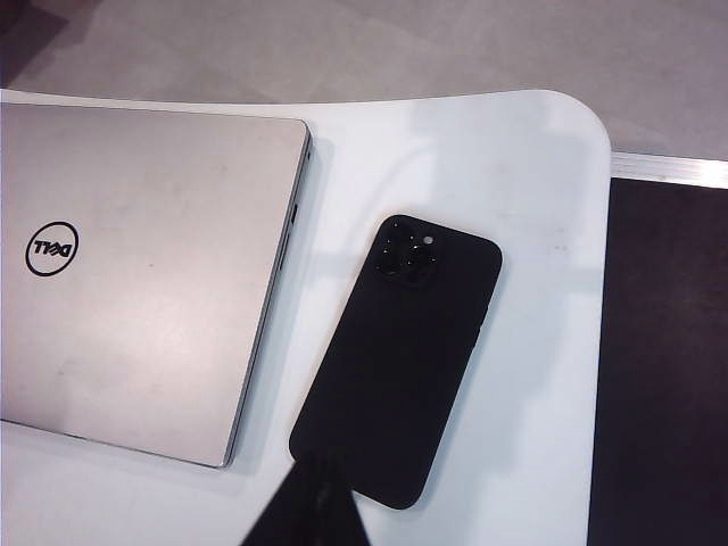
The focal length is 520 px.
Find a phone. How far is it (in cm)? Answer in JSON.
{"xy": [398, 353], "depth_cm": 30.0}
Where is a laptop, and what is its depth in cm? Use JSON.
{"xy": [137, 307], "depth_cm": 33.0}
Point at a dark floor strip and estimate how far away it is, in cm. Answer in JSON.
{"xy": [666, 353], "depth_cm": 41.9}
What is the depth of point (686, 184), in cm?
47.8
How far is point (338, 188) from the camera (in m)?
0.354
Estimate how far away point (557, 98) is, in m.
0.345
